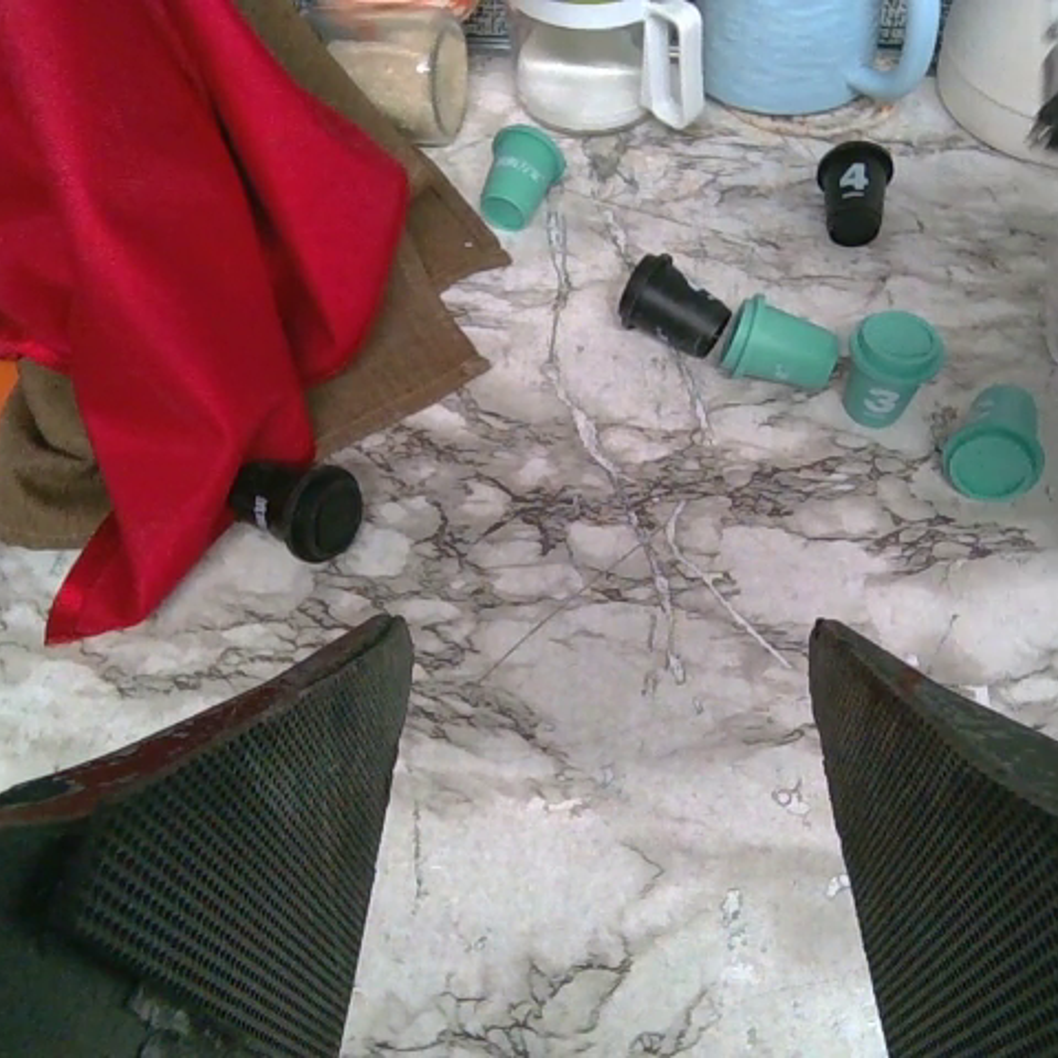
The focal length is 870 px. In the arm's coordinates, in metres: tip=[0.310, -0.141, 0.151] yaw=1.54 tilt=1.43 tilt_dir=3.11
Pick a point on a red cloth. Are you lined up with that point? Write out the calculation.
Red cloth: pixel (168, 230)
Going straight down, the gripper lands at: (583, 833)
Error right in the image ≈ -0.139 m
Error up in the image ≈ 0.168 m
Image right, in the arm's axes = (cos(yaw), sin(yaw)) = (cos(1.54), sin(1.54)) = (0.031, 1.000)
Image up, in the arm's axes = (-sin(yaw), cos(yaw)) = (-1.000, 0.031)
Move = error right · image right + error up · image up = -0.139 · (0.031, 1.000) + 0.168 · (-1.000, 0.031) = (-0.172, -0.134) m
New position = tip + move = (0.310, -0.141) + (-0.172, -0.134) = (0.138, -0.275) m
Length of the move = √((-0.172)² + (-0.134)²) = 0.218 m
Lined up (within 0.02 m)? 0.218 ≥ 0.02, so no
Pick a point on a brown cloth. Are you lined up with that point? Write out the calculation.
Brown cloth: pixel (47, 497)
Going straight down, the gripper lands at: (583, 833)
Error right in the image ≈ -0.196 m
Error up in the image ≈ 0.110 m
Image right, in the arm's axes = (cos(yaw), sin(yaw)) = (cos(1.54), sin(1.54)) = (0.031, 1.000)
Image up, in the arm's axes = (-sin(yaw), cos(yaw)) = (-1.000, 0.031)
Move = error right · image right + error up · image up = -0.196 · (0.031, 1.000) + 0.110 · (-1.000, 0.031) = (-0.116, -0.193) m
New position = tip + move = (0.310, -0.141) + (-0.116, -0.193) = (0.194, -0.334) m
Length of the move = √((-0.116)² + (-0.193)²) = 0.225 m
Lined up (within 0.02 m)? 0.225 ≥ 0.02, so no
